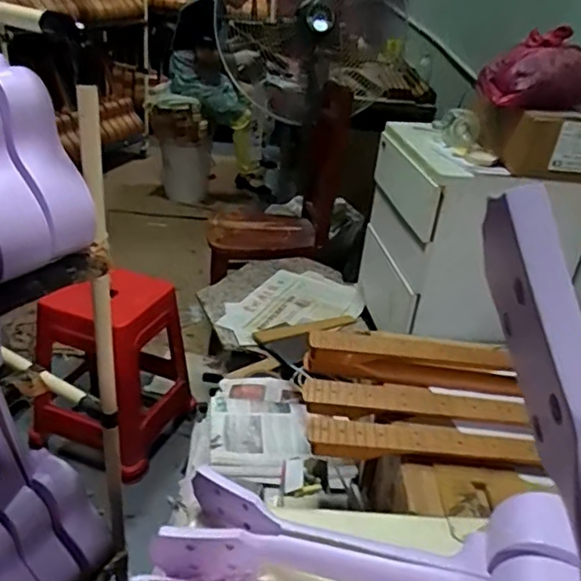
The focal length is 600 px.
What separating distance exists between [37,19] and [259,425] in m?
0.754

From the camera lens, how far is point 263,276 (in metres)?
1.817

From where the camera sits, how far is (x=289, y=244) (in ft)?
6.844

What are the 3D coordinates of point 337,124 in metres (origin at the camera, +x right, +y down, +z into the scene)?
(0.176, -0.615, 2.231)

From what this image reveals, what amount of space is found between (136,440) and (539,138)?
123.7 cm

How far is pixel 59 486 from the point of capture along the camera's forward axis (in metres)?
1.141

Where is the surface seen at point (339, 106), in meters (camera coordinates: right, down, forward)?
(0.177, -0.664, 2.165)

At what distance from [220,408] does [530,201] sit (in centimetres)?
102.9

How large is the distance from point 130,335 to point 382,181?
0.760 m

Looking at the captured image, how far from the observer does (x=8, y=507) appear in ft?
3.539

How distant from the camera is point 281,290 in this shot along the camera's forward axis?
1746 millimetres

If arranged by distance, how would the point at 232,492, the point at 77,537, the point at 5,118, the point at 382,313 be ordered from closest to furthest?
the point at 232,492 < the point at 5,118 < the point at 77,537 < the point at 382,313

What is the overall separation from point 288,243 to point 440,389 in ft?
3.969

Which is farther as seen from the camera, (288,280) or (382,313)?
(288,280)

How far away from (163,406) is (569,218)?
121.4cm

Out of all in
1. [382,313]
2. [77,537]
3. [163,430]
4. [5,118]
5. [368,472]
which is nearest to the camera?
[5,118]

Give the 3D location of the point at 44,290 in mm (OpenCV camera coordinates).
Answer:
(-344, 1, 850)

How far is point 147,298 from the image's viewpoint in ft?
5.249

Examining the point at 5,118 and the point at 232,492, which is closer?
the point at 232,492

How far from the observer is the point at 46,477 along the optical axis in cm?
113.0

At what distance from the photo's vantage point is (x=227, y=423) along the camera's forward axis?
44.59 inches

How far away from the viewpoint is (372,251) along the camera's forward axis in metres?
1.685
